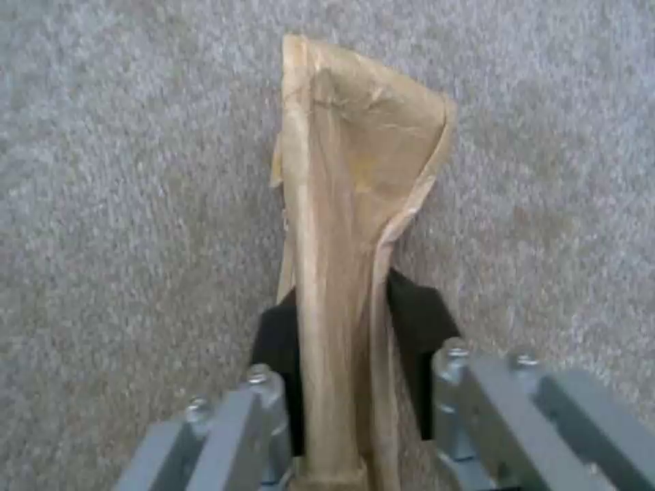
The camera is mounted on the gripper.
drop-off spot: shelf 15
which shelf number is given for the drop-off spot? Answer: the drop-off spot is shelf 15.
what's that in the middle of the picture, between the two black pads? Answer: it's a creased tan piece that looks like a paper wrapper.
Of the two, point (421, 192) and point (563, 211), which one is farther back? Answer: point (563, 211)
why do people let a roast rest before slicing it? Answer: resting helps the meat hold onto its juices when it's cut.
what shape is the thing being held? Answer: long and narrow, wider at the top
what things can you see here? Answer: a tan wrapper, gripper fingers, a speckled grey surface
